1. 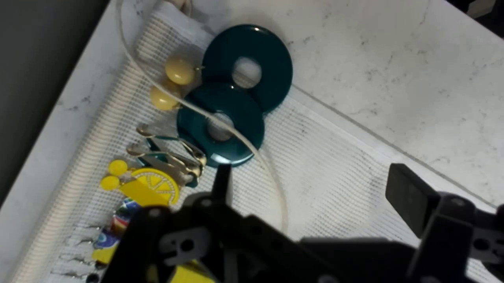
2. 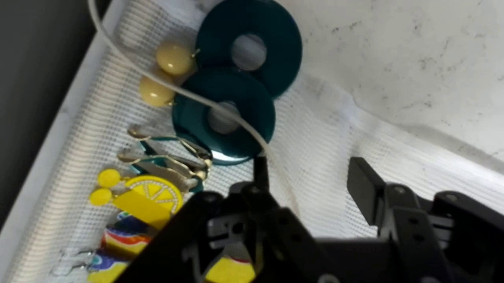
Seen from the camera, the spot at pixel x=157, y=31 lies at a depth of 0.154 meters.
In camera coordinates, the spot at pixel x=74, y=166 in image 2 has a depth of 0.160 meters.
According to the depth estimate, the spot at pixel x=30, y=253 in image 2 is 0.170 meters from the camera.
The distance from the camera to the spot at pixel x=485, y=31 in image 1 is 0.171 meters.
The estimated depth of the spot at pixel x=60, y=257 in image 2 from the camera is 0.173 meters.
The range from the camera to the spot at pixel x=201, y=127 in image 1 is 0.179 meters.
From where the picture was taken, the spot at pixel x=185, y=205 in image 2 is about 0.113 meters away.
